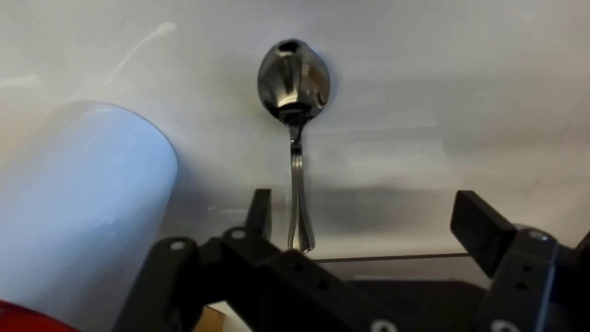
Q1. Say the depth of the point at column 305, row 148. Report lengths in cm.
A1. about 19.7 centimetres

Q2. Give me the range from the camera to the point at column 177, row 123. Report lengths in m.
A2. about 0.186 metres

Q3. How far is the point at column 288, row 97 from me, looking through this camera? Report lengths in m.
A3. about 0.159 metres

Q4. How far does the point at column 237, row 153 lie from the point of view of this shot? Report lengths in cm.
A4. about 19.9 centimetres

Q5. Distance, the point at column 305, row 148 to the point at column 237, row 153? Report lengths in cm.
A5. about 4.0 centimetres

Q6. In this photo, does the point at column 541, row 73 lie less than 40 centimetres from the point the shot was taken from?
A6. yep

